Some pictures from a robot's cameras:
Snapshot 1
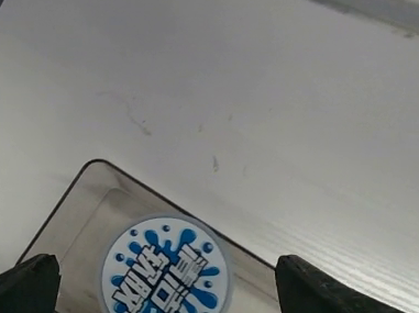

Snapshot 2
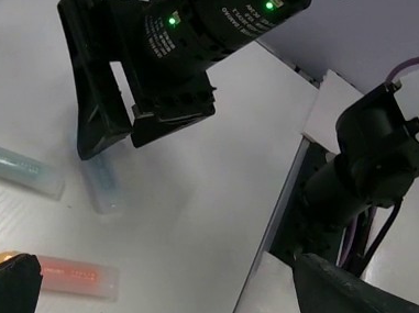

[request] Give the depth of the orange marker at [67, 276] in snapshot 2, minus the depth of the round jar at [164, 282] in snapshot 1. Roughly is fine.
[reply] 0.11 m.
